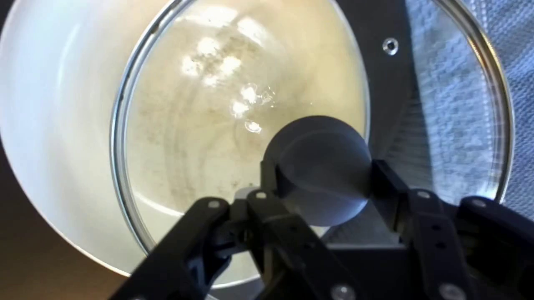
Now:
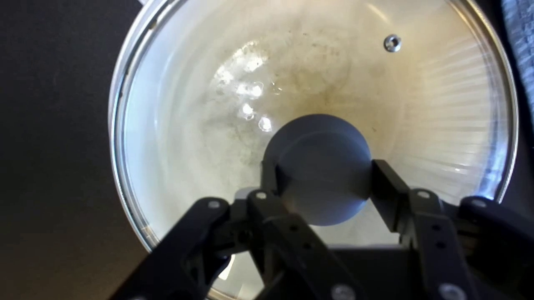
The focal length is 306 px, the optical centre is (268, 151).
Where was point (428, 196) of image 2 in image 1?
on the gripper
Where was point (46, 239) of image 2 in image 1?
out of view
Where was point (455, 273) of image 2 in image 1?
on the gripper
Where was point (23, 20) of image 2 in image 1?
out of view
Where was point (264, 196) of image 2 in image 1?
on the gripper
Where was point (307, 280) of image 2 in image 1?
on the gripper
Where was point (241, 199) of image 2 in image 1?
on the gripper
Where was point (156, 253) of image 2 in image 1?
on the gripper
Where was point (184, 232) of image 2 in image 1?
on the gripper
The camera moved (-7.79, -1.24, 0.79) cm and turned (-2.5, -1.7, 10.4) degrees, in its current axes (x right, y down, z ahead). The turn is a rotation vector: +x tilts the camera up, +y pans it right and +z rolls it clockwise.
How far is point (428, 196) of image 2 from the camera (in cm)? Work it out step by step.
In image 1: it moves with the camera, so can't triangulate
Depth by eye ~ 12.4 cm
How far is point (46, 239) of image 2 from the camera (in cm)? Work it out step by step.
In image 1: out of view, so can't triangulate
Depth by eye ~ 31.2 cm
